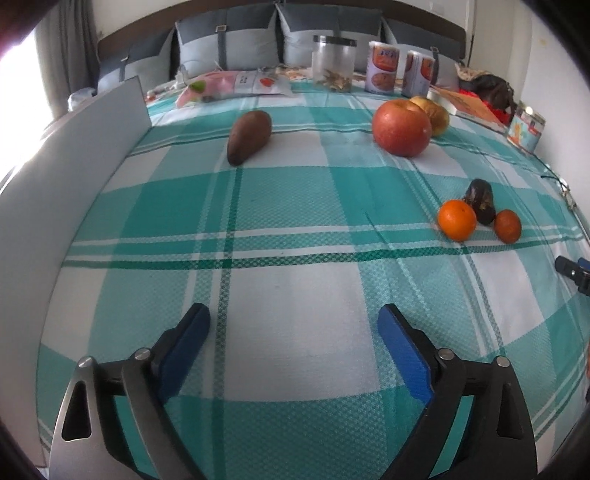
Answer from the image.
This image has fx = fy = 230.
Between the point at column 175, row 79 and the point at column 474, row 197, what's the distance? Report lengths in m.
about 1.40 m
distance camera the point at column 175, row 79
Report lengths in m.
about 0.89 m
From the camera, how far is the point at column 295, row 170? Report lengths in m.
about 0.19 m
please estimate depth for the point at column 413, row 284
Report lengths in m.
about 0.12 m
